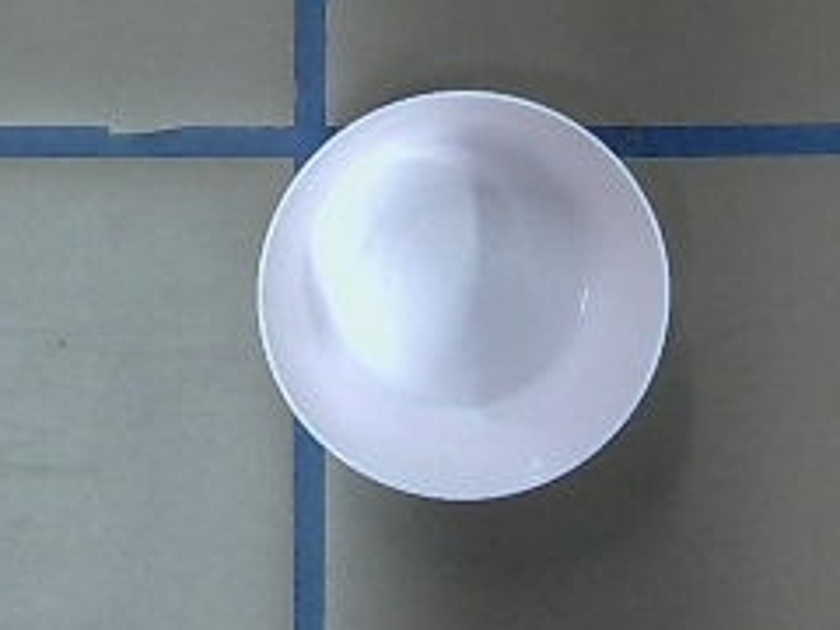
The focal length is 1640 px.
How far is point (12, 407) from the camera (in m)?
0.531
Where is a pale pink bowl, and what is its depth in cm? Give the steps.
Location: (467, 292)
Opposite edges: (262, 273), (669, 319)
Apparent size = √((669 − 262)² + (319 − 273)²) = 410 px
Physical size ≈ 12.1 cm
Distance from the camera = focal length × physical size / apparent size = 1640 × 12.1 / 410 = 48.4 cm
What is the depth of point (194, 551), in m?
0.534
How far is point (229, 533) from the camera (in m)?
0.533
